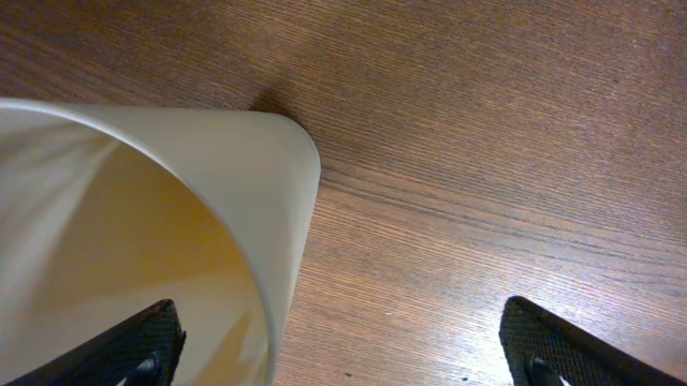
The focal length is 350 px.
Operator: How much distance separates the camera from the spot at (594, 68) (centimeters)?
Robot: 20.4 cm.
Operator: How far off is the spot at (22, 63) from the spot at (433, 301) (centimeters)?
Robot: 32.1 cm.
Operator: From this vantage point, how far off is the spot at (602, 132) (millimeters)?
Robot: 214 mm.
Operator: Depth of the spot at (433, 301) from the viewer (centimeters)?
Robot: 25.3 cm.
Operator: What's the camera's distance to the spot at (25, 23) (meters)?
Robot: 0.218 m.
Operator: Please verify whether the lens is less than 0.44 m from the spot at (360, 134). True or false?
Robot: True.
